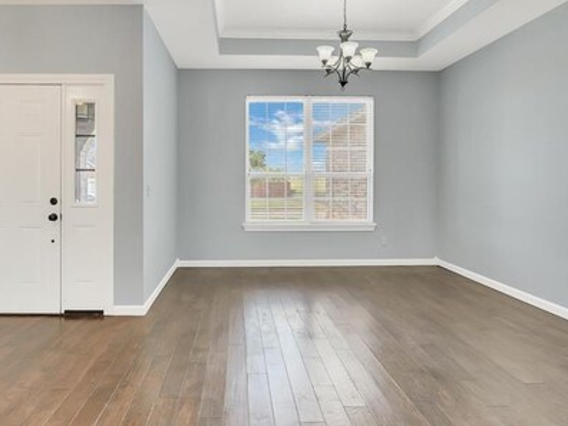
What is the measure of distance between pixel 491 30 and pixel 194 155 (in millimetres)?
3944

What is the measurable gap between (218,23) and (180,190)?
7.73 feet

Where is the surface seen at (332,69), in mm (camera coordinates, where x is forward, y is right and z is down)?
(4766, 528, -1631)

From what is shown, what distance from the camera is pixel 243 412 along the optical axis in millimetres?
2362

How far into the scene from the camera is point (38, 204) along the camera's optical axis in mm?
3780

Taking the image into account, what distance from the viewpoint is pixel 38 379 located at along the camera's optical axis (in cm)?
265

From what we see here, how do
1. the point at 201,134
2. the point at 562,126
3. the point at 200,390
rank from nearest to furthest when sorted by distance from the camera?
the point at 200,390
the point at 562,126
the point at 201,134

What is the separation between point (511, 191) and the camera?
4.98 m

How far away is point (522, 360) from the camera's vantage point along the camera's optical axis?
3220 mm

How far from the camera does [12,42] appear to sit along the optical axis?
3638 mm

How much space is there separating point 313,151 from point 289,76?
1.14 meters

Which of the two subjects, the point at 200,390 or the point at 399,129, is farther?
the point at 399,129

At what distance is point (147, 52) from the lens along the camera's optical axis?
12.8ft

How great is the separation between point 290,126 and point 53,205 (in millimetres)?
3505

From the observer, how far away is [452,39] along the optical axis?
195 inches

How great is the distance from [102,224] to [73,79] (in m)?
1.37

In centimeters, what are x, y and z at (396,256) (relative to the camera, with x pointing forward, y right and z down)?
(649, 162, 61)

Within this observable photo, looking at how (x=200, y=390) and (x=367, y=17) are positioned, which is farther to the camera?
(x=367, y=17)

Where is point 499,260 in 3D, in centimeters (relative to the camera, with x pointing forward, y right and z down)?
(521, 246, 52)

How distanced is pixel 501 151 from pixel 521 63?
98 cm

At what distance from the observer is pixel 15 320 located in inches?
146

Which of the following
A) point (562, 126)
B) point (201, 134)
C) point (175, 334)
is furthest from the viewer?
point (201, 134)

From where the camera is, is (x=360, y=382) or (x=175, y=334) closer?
(x=360, y=382)
